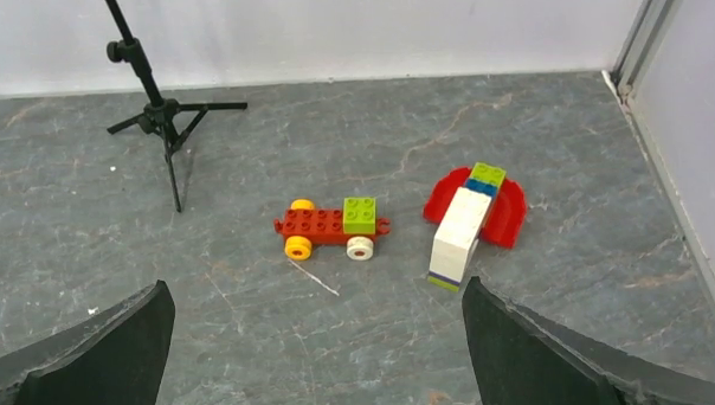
(1) What's the 3D distance the spot at (662,55) to the spot at (643,1), in m?
Solution: 0.069
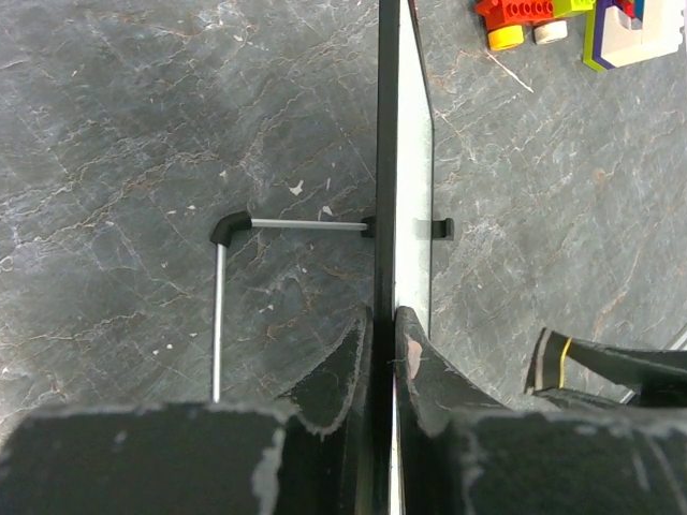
(2) What's the 3D distance the spot at (561,355) to the spot at (554,27), in m?
Solution: 0.288
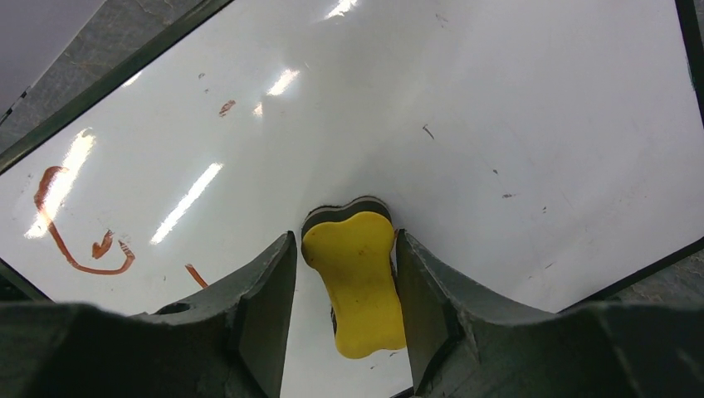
(3) What's the 3D distance the spot at (386,230) to the spot at (330,75), in m?
Solution: 0.063
